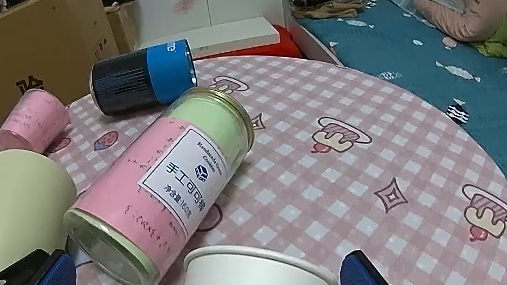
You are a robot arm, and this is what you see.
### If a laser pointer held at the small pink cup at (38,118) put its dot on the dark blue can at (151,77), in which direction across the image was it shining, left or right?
right

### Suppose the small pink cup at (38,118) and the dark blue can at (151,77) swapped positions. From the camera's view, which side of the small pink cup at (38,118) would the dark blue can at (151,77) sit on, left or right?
left

